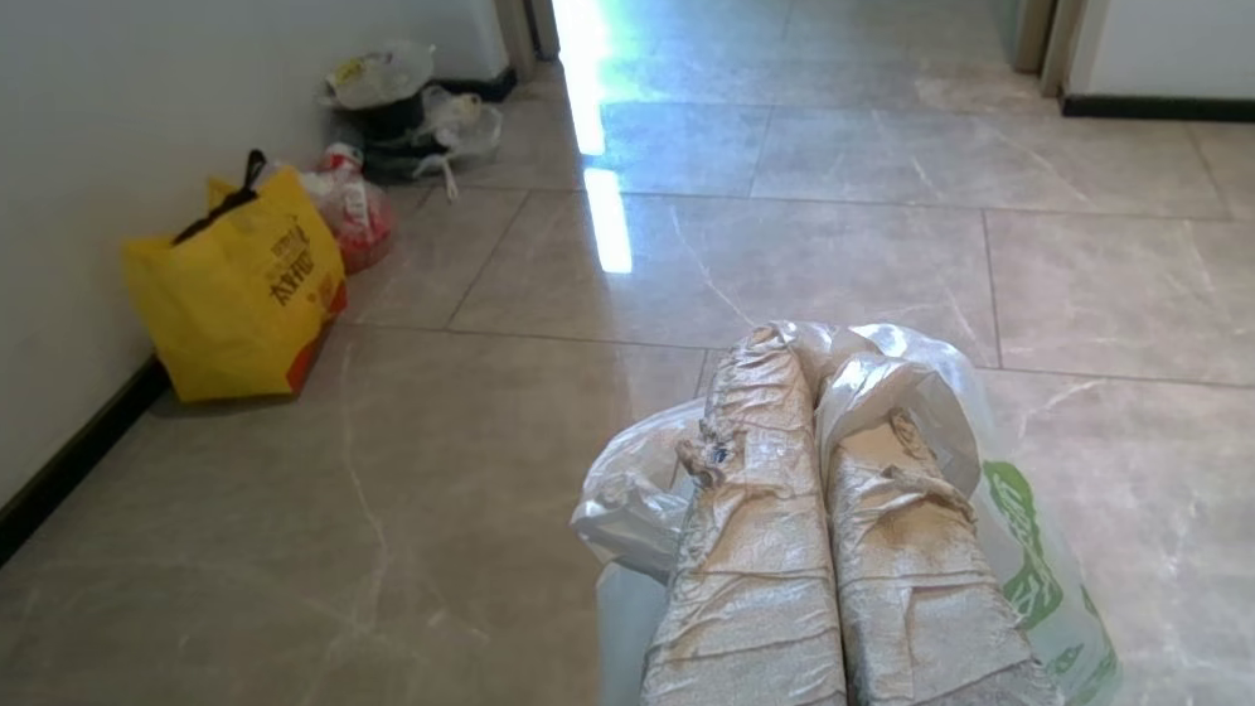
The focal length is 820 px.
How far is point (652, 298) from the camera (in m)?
1.28
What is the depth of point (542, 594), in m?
0.91
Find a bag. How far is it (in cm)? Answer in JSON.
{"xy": [237, 285], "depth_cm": 104.4}
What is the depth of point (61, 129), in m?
1.00
